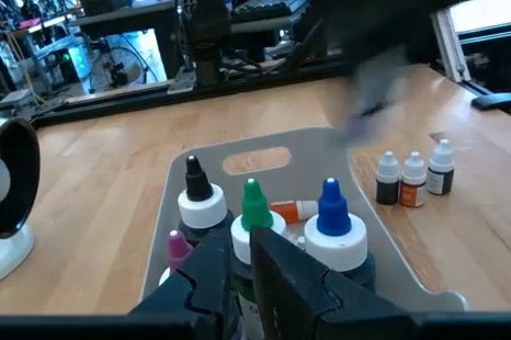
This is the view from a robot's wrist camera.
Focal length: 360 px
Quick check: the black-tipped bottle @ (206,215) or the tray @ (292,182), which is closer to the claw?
The black-tipped bottle.

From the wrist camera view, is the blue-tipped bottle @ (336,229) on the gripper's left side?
No.

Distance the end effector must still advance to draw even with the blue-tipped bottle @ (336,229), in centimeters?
Approximately 5.6 cm.

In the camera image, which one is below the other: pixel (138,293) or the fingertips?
Pixel (138,293).

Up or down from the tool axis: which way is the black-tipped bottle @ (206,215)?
Down.

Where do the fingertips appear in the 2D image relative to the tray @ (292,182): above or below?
Below.

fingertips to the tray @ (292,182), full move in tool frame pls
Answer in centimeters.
6.5 cm right; 5.5 cm down; 18.8 cm forward.

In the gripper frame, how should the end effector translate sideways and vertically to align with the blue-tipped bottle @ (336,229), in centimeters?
5.4 cm right; 2.8 cm down.

